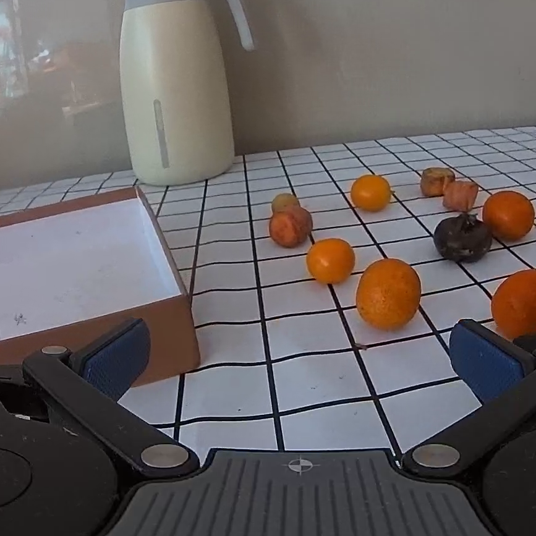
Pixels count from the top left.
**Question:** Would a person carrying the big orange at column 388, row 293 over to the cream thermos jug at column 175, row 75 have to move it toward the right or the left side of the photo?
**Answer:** Left.

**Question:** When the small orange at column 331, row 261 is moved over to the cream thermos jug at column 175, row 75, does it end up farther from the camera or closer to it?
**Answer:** Farther.

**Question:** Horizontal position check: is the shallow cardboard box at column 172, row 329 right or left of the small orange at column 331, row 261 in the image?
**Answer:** Left.

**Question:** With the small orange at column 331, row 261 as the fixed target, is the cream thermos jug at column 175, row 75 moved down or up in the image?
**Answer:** Down.

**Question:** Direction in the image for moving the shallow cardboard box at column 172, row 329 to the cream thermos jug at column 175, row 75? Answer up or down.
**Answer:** Up.

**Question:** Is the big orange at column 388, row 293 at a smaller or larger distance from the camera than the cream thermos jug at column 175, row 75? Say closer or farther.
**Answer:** Closer.

